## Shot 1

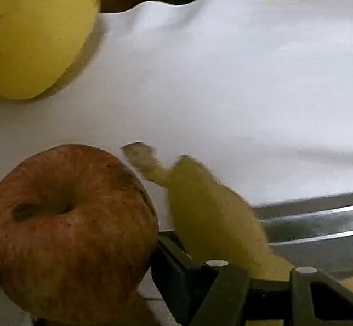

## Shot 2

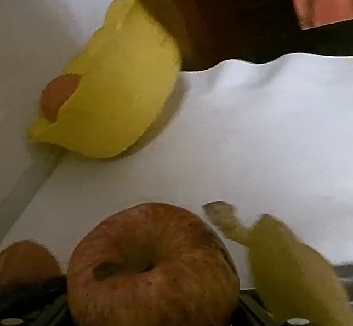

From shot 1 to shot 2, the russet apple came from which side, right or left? Left.
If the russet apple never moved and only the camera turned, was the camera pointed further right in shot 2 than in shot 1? No.
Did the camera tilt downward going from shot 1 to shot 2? No.
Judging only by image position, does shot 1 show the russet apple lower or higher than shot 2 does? Higher.
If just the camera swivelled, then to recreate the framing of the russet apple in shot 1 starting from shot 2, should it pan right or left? Right.
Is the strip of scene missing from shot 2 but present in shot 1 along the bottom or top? Bottom.
